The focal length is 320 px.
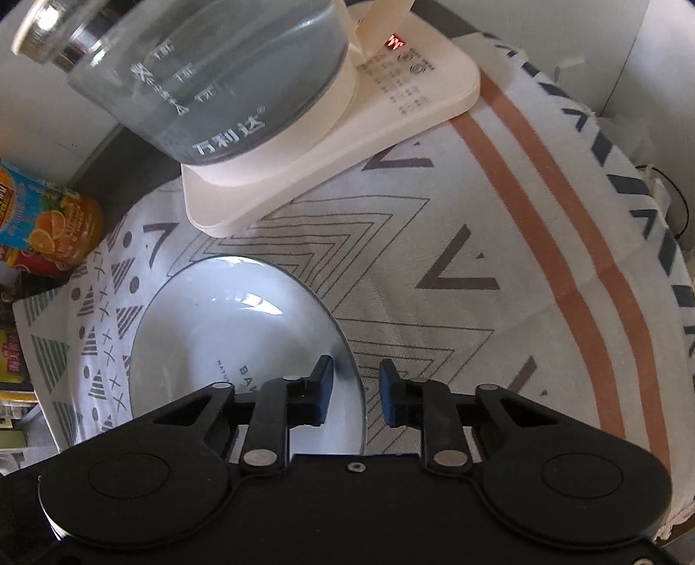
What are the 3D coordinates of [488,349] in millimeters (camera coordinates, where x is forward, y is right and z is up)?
(156, 68, -32)

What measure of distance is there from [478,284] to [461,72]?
135mm

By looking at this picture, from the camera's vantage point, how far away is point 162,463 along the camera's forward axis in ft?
0.16

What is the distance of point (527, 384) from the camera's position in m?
0.15

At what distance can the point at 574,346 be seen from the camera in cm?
14.2

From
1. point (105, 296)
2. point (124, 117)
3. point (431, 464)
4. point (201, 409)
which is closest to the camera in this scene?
point (431, 464)

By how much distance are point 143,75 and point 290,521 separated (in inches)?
6.07

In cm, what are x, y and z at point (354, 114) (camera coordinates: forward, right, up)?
(17.8, -0.2, 10.5)

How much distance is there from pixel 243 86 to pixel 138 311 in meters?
0.20

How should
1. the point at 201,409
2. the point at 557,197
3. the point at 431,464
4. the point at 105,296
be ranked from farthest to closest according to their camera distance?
the point at 105,296 > the point at 557,197 > the point at 201,409 > the point at 431,464

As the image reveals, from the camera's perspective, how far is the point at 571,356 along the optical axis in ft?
0.46

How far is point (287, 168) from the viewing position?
0.597ft

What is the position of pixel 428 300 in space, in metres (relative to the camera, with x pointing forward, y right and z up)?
(0.169, 0.038, -0.007)

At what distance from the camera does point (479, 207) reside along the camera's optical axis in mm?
172

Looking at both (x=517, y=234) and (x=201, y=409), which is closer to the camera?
(x=201, y=409)

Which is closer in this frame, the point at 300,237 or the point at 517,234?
the point at 517,234

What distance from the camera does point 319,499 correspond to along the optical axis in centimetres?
4.6

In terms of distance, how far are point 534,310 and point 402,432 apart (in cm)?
9.5

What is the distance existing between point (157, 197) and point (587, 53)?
710mm

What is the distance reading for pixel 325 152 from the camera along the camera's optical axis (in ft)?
0.59

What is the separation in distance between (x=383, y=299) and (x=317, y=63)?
0.13m

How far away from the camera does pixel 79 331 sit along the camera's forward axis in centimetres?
25.8

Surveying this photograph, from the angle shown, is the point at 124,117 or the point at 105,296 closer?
the point at 124,117
